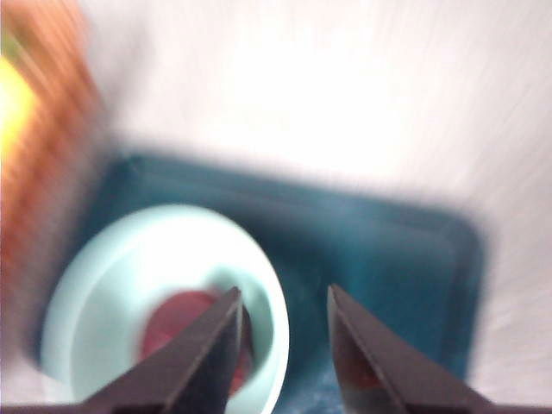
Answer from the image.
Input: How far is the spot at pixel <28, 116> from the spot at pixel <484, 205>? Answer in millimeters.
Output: Roughly 289 millimetres.
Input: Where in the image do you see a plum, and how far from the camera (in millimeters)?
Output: <170, 320>, 191 millimetres
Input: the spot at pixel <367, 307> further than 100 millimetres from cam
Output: Yep.
